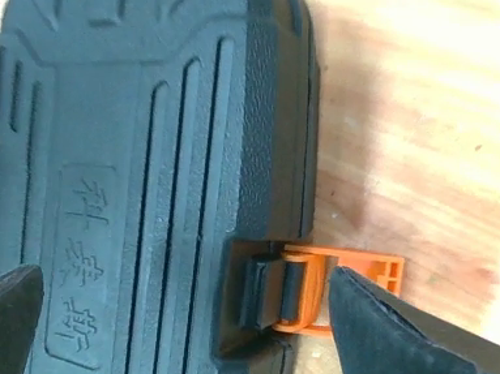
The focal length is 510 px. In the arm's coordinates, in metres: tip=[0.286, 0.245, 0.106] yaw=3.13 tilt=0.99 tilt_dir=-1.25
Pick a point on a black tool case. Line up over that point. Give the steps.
Black tool case: pixel (152, 157)
Going straight down, the gripper lands at: (219, 273)
Gap right in the image ≈ -0.026 m
Gap up in the image ≈ 0.042 m
Image right, in the arm's axes = (cos(yaw), sin(yaw)) = (cos(3.13), sin(3.13)) = (-1.000, 0.012)
Image up, in the arm's axes = (-sin(yaw), cos(yaw)) = (-0.012, -1.000)
Move = gap right × image right + gap up × image up = -0.026 × (-1.000, 0.012) + 0.042 × (-0.012, -1.000) = (0.025, -0.042) m
Target = tip + move = (0.286, 0.245) + (0.025, -0.042) = (0.311, 0.203) m
Distance to move = √(0.025² + (-0.042)²) = 0.049 m
Lined up before the move (within 0.02 m)? 0.049 ≥ 0.02, so no
